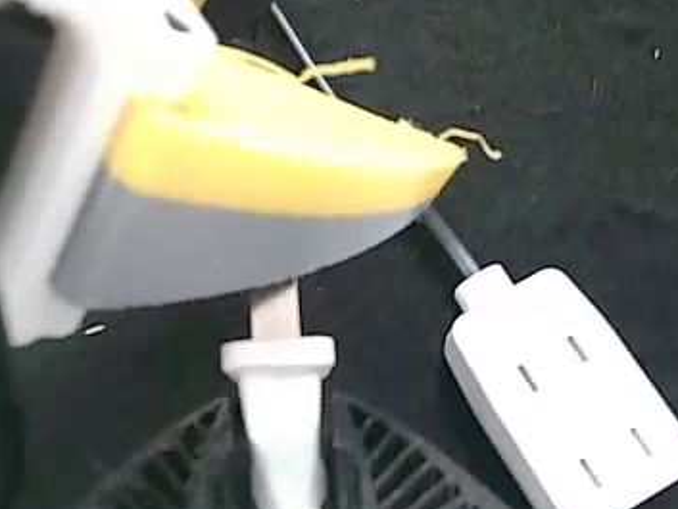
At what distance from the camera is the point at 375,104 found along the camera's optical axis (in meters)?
0.210

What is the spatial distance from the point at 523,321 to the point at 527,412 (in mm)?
19

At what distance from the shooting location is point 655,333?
7.68 inches

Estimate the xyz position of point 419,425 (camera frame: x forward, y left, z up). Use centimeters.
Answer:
(18.5, -1.7, -3.7)

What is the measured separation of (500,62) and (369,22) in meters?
0.033

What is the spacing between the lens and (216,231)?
0.302 ft

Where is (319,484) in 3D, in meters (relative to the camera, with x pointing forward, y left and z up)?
(0.123, 0.003, -0.033)

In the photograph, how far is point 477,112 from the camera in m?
0.211

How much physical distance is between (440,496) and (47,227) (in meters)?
0.054

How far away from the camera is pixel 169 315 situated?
0.190 meters

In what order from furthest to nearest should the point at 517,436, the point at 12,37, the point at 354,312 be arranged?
the point at 354,312 → the point at 517,436 → the point at 12,37

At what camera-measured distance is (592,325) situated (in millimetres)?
174

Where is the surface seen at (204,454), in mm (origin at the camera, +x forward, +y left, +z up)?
(110, 17, -26)

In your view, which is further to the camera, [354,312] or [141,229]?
[354,312]

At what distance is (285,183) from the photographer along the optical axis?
0.308ft

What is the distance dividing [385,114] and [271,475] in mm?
112

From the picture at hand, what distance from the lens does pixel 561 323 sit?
0.175 m

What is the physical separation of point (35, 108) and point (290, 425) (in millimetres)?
55

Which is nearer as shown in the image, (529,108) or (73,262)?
(73,262)

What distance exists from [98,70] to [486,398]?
0.113 metres

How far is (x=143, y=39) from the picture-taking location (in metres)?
0.080

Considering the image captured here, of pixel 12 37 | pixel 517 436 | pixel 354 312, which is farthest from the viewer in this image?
pixel 354 312

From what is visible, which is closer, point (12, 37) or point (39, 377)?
point (12, 37)
